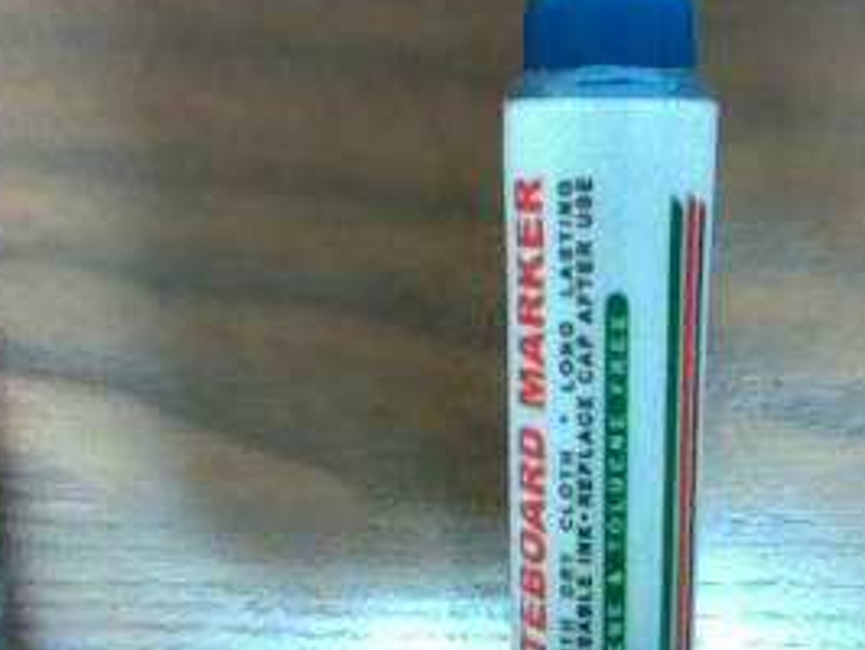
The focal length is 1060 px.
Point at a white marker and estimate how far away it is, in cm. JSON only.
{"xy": [609, 112], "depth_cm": 7.1}
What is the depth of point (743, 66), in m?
0.106
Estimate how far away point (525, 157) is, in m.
0.074
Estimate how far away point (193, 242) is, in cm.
10.9
